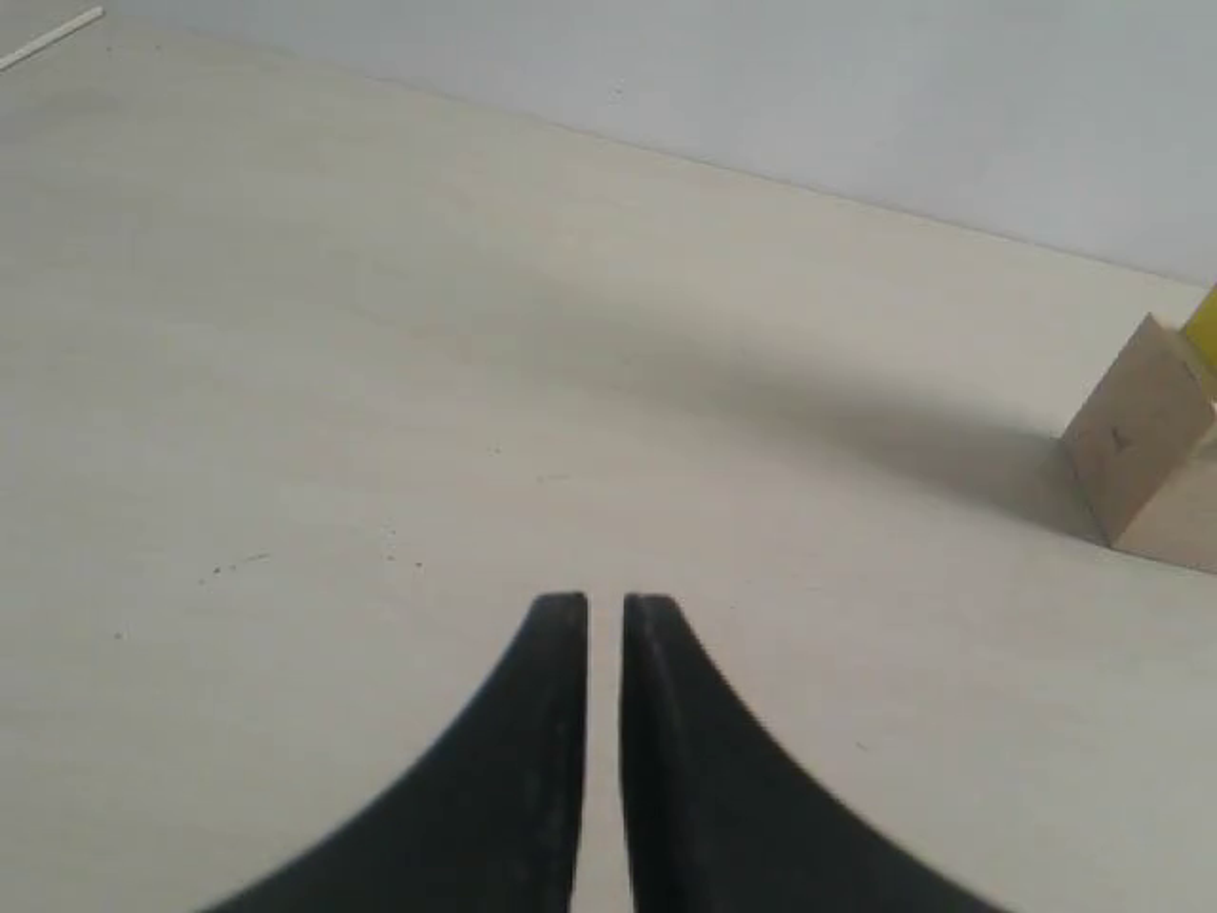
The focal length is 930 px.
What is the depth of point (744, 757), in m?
0.080
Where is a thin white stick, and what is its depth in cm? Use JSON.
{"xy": [44, 38], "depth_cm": 57.8}
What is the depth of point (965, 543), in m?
0.399
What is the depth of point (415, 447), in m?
0.371
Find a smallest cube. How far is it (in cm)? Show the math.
Location: (1143, 436)
Edge pixels: (1139, 326), (1139, 554)
Apparent size = 554 - 326 = 228 px
Actual size ~ 10.2 cm
Distance = focal length * actual size / apparent size = 930 * 10.2 / 228 = 41.6 cm
